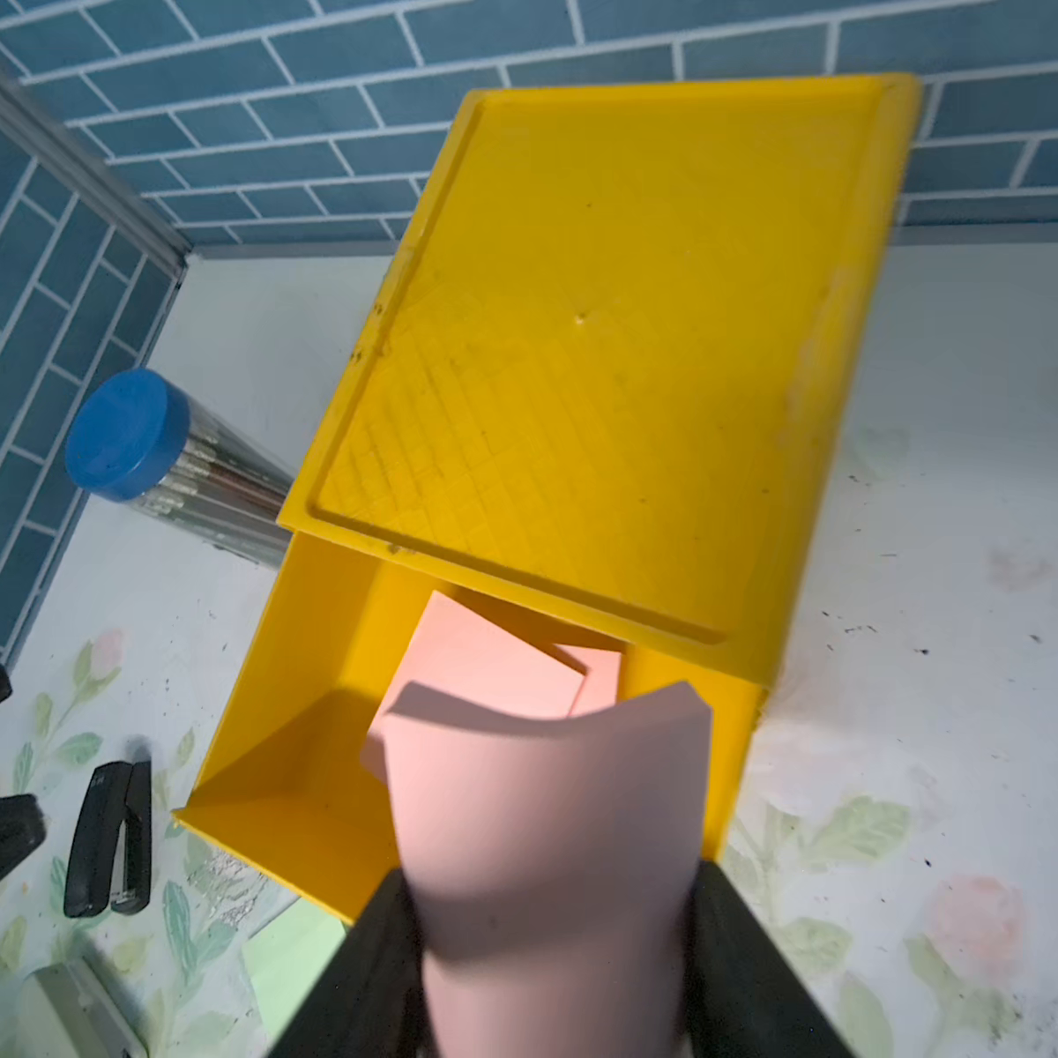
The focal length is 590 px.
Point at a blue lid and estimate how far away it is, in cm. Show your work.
Pixel: (132, 420)
Endpoints: (88, 490), (166, 381)
Size in pixels = sqrt((166 - 88)^2 + (490 - 381)^2) = 134 px
Real size ≈ 6.5 cm
Depth = focal length * real size / size in pixels = 590 * 6.5 / 134 = 28.6 cm
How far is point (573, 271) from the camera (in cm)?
23.2
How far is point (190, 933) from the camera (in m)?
0.435
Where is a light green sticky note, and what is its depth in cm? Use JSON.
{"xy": [291, 949], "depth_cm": 40.8}
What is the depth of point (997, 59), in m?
0.343
